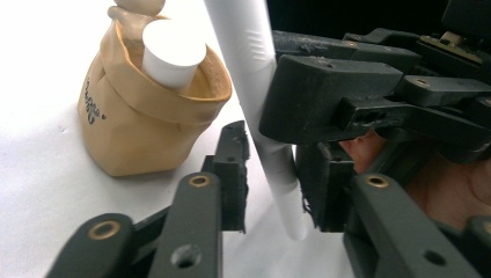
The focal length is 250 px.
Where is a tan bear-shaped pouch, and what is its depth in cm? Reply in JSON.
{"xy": [145, 121], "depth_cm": 12.5}
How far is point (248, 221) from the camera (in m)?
0.195
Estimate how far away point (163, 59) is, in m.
0.102
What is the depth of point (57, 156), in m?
0.144
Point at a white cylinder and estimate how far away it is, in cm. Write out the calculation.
Position in the image: (174, 53)
Endpoints: (154, 79), (184, 24)
Span in the image = √((184 - 154)² + (79 - 24)²) = 63 px
Physical span ≈ 2.9 cm
Distance from the camera = focal length · physical span / span in the image = 250 · 2.9 / 63 = 11.5 cm
